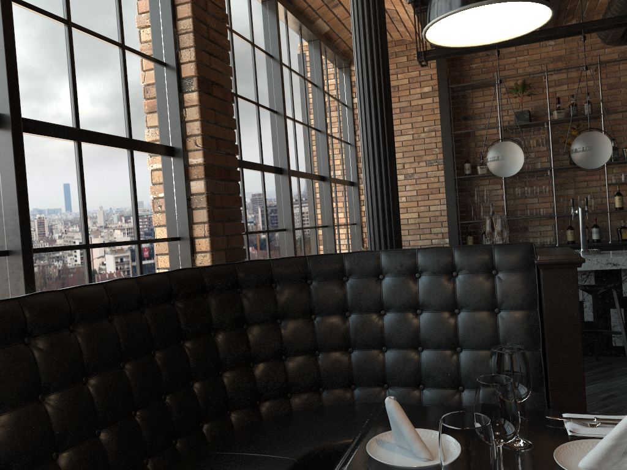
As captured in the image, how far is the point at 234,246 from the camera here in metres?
3.60

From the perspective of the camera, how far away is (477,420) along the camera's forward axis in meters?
1.06

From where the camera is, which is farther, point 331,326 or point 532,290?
point 331,326

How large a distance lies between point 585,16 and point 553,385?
5.94 m

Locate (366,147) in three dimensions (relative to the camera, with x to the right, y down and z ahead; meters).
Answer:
(0.30, -0.50, 3.12)

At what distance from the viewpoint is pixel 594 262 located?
4612 millimetres

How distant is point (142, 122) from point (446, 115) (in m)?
4.66

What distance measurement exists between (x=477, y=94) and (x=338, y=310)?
5350 millimetres

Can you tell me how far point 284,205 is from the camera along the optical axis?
4958 millimetres

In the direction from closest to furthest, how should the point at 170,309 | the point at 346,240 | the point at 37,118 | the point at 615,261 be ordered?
1. the point at 170,309
2. the point at 37,118
3. the point at 615,261
4. the point at 346,240

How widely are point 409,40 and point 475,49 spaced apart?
6.13 feet

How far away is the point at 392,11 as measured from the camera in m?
5.98

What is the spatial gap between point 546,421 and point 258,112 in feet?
11.8

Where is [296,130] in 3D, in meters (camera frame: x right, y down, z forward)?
(-0.17, -1.05, 5.43)

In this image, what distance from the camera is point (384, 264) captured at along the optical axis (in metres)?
2.66

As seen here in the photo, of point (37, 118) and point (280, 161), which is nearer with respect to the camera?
point (37, 118)

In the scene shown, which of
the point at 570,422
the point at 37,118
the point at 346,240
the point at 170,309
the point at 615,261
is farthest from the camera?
the point at 346,240

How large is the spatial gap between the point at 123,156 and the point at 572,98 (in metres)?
5.62

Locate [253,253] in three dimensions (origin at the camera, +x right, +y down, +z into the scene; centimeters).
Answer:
(-48, 15, 434)

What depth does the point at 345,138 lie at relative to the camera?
7.09 metres

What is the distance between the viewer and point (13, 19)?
2212 mm

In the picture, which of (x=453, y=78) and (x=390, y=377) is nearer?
(x=390, y=377)

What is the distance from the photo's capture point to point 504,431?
3.60 ft
